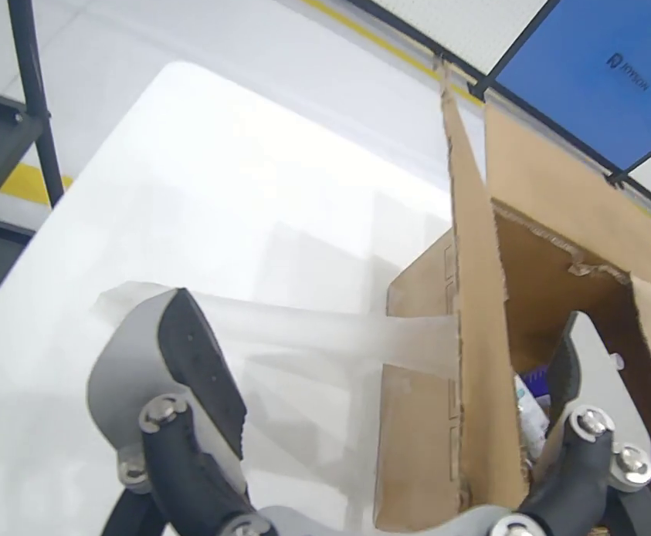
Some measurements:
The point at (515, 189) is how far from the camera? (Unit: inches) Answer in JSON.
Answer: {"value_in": 11.9}
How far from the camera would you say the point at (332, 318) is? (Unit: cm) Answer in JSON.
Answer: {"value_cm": 27.0}
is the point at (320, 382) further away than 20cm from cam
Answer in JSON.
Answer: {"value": true}
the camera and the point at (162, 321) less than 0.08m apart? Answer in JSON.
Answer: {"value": false}
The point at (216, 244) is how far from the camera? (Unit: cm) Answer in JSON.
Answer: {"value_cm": 35.9}
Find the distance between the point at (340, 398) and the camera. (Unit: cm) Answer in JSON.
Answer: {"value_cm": 32.4}
